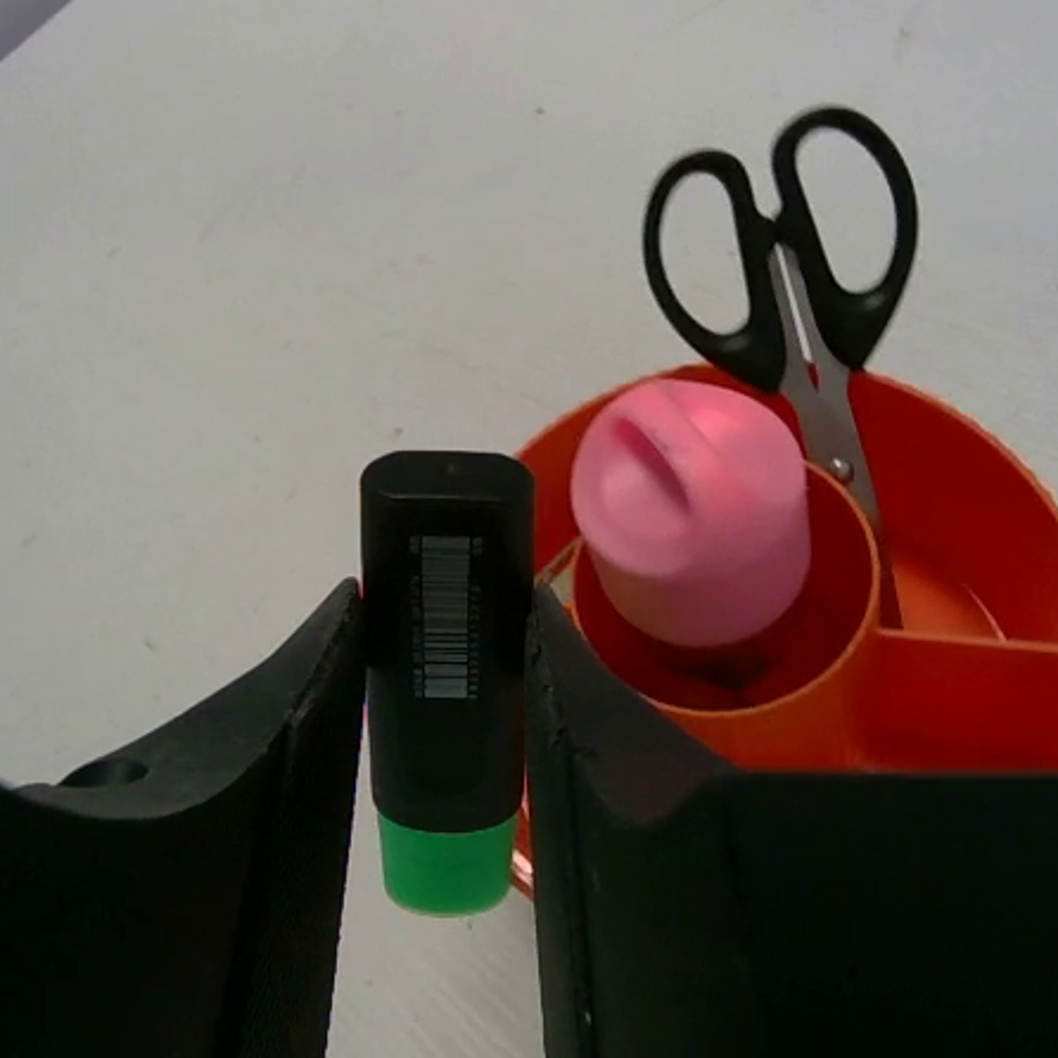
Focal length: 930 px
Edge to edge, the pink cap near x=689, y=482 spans 3.9 cm.
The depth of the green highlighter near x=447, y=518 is 12.7 cm.
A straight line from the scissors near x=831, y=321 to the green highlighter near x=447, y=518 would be 13.9 cm long.
